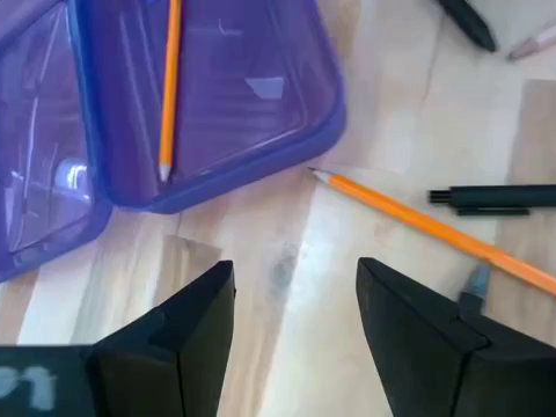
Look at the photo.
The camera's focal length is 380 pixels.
Input: Is the open purple supply box seen at (124, 116) to your left, gripper-wise? (Y/N)
Output: Y
Input: Is the black pen seen at (529, 198) to your left, gripper-wise? (Y/N)
Output: N
Input: How far to go forward till I'm level with the black pen seen at (529, 198) (millimetres)? Leave out the unit.
Output: 59
Input: For alignment with the open purple supply box seen at (124, 116), how much vertical motion in the tool frame does the gripper need (millimetres)? Leave out the unit. Use signs: + is up.
Output: 31
